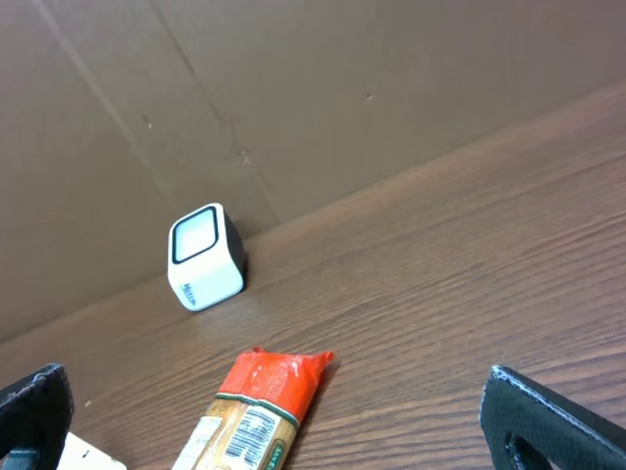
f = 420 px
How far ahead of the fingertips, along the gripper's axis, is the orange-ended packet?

13.5 centimetres.

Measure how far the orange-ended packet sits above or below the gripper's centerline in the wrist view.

17.8 centimetres down.

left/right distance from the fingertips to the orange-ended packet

2.3 centimetres to the left.

